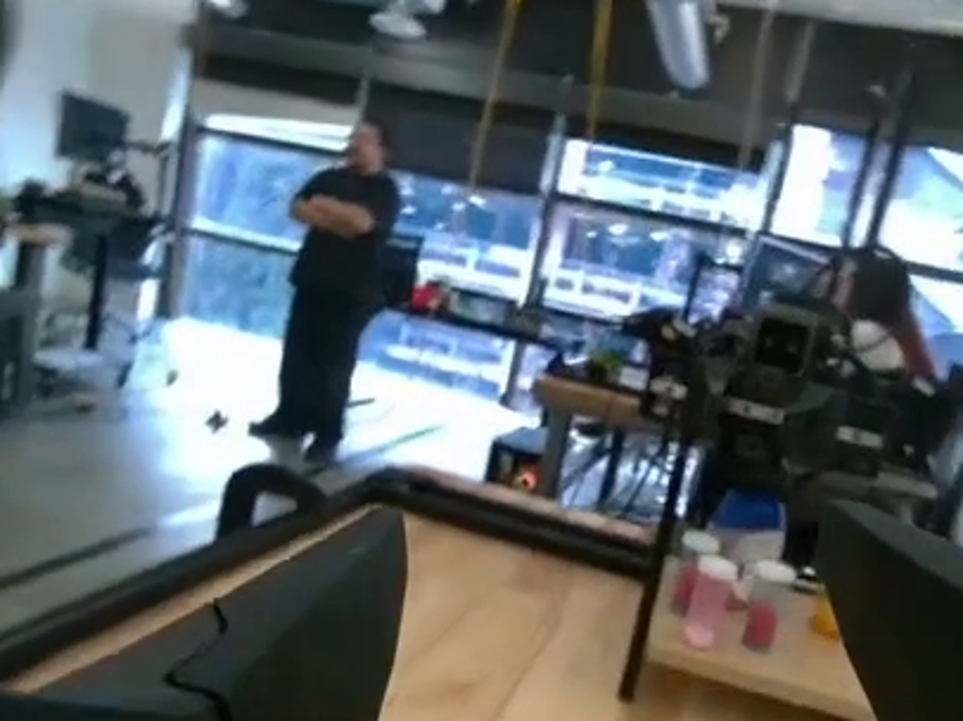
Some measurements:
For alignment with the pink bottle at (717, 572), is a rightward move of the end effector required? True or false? true
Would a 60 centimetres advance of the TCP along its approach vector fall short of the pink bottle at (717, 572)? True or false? false
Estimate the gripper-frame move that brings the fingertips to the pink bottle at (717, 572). right by 10.7 centimetres / down by 23.1 centimetres / forward by 36.0 centimetres
